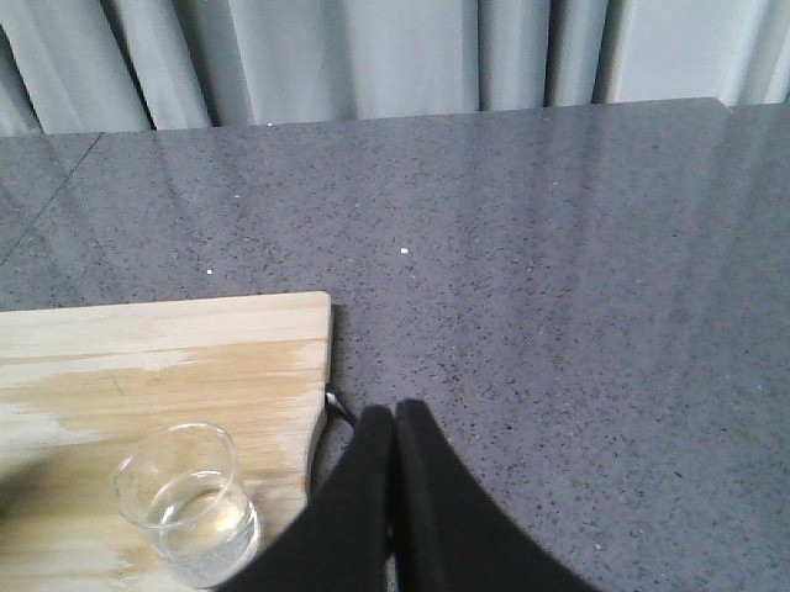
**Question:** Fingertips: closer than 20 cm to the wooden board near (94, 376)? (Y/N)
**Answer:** N

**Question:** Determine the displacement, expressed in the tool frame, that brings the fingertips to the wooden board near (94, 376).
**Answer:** 18.3 cm to the left / 11.3 cm down / 23.2 cm forward

